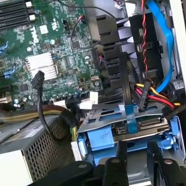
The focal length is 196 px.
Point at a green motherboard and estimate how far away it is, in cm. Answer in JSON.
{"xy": [38, 36], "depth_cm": 33.4}
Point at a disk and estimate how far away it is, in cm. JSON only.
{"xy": [105, 138], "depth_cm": 21.8}
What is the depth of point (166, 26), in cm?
19.6
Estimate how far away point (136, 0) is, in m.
0.195
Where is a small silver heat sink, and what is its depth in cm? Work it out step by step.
Position in the image: (42, 65)
Opposite edges: (28, 70), (53, 64)
Span in pixels = √((53 - 28)² + (70 - 64)²) = 26 px
Real span ≈ 4.5 cm
Depth = focal length · real span / span in pixels = 196 · 4.5 / 26 = 33.9 cm
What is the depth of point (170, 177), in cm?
9.1
